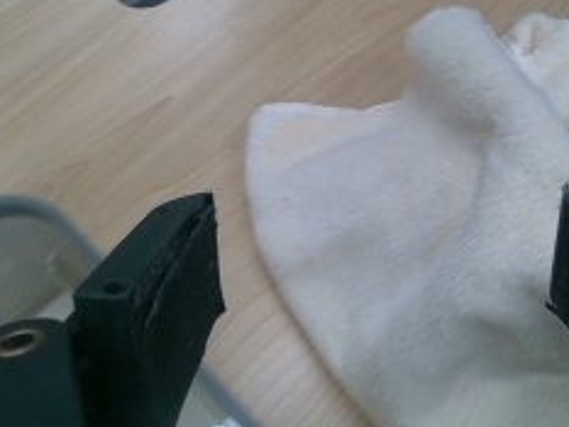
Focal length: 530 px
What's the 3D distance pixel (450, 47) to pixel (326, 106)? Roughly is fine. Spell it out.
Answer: Twelve centimetres.
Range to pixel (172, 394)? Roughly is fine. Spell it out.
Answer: Eight centimetres.
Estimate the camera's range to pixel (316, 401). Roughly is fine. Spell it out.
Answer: Twenty-eight centimetres.
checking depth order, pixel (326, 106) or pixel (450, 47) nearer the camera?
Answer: Pixel (450, 47).
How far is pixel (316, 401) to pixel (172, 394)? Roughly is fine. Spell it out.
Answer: Twenty-one centimetres.
